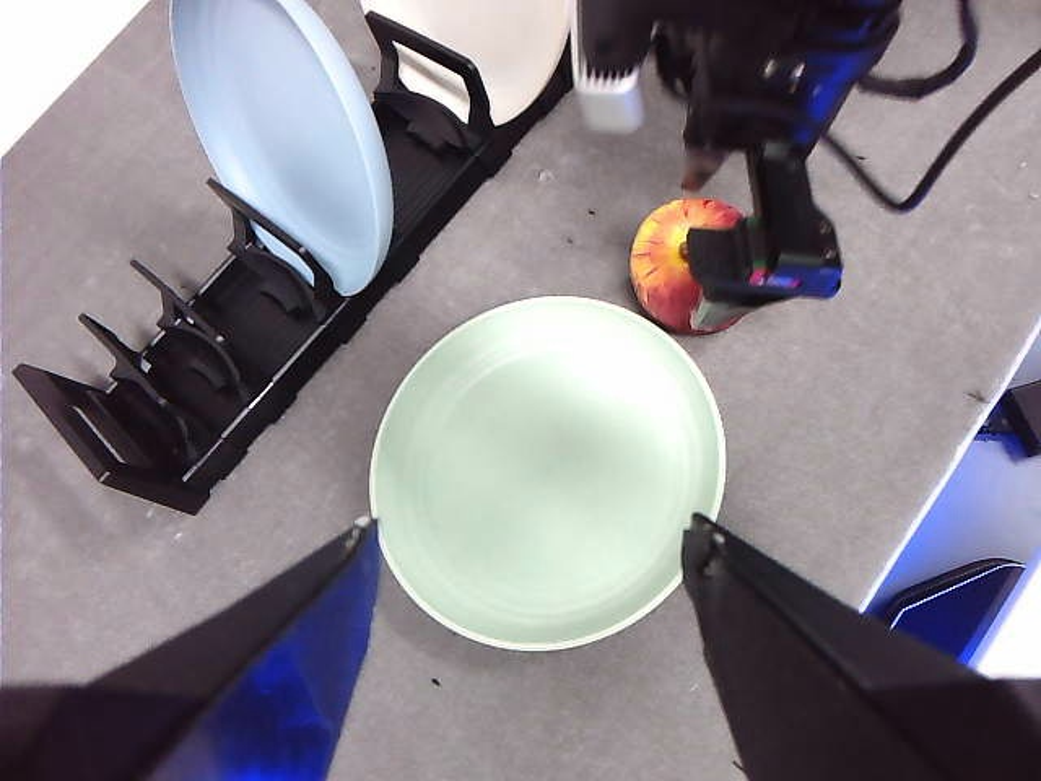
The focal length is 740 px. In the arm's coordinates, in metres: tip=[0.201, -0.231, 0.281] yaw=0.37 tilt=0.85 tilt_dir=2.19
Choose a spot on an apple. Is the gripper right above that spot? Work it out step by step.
Apple: at (659, 270)
Where the gripper would land: (685, 679)
Offset right in the image ≈ 0.013 m (measured in the arm's xy plane; from this camera angle, the point appears left of the landing spot)
Offset up in the image ≈ 0.199 m
Image right, in the arm's axes = (cos(yaw), sin(yaw)) = (cos(0.37), sin(0.37)) = (0.932, 0.362)
Image up, in the arm's axes = (-sin(yaw), cos(yaw)) = (-0.362, 0.932)
Move = offset right × image right + offset up × image up = 0.013 × (0.932, 0.362) + 0.199 × (-0.362, 0.932) = (-0.060, 0.190) m
Target = tip + move = (0.201, -0.231) + (-0.060, 0.190) = (0.141, -0.041) m
Distance to move = √((-0.060)² + 0.190²) = 0.199 m
Lined up (within 0.02 m)? 0.199 ≥ 0.02, so no
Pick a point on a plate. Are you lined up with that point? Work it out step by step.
Plate: at (548, 469)
Where the gripper would land: (685, 679)
Offset right in the image ≈ -0.066 m
Offset up in the image ≈ 0.116 m
Image right, in the arm's axes = (cos(yaw), sin(yaw)) = (cos(0.37), sin(0.37)) = (0.932, 0.362)
Image up, in the arm's axes = (-sin(yaw), cos(yaw)) = (-0.362, 0.932)
Move = offset right × image right + offset up × image up = -0.066 × (0.932, 0.362) + 0.116 × (-0.362, 0.932) = (-0.104, 0.084) m
Target = tip + move = (0.201, -0.231) + (-0.104, 0.084) = (0.097, -0.147) m
Distance to move = √((-0.104)² + 0.084²) = 0.134 m
Lined up (within 0.02 m)? 0.134 ≥ 0.02, so no
